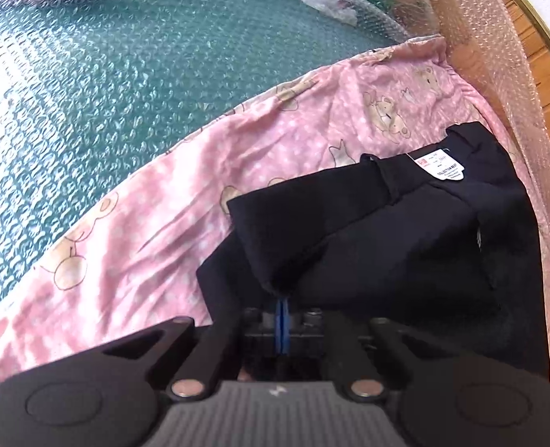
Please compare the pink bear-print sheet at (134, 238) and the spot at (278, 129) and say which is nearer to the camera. the pink bear-print sheet at (134, 238)
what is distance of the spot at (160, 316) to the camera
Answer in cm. 13.2 centimeters or so.
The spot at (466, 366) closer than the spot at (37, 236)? Yep
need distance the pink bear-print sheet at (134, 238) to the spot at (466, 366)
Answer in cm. I get 14.4 centimeters.
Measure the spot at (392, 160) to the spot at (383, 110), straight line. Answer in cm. Somewhere around 6.7 centimeters.
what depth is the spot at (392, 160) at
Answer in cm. Roughly 24.9 centimeters.
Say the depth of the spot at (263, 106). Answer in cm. Somewhere near 20.0 centimeters.
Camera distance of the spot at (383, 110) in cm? Looks like 27.8 centimeters.
